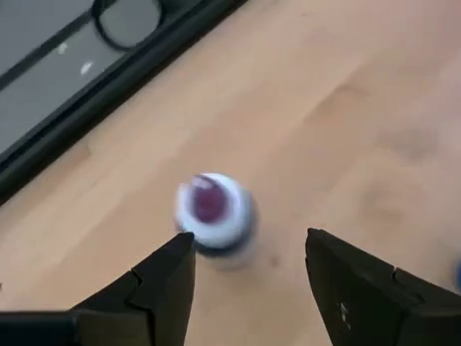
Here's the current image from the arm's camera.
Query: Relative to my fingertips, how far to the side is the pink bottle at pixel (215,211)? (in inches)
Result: 0.5 in left, approximately.
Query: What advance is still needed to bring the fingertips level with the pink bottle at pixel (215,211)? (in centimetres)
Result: 2.9 cm ahead.
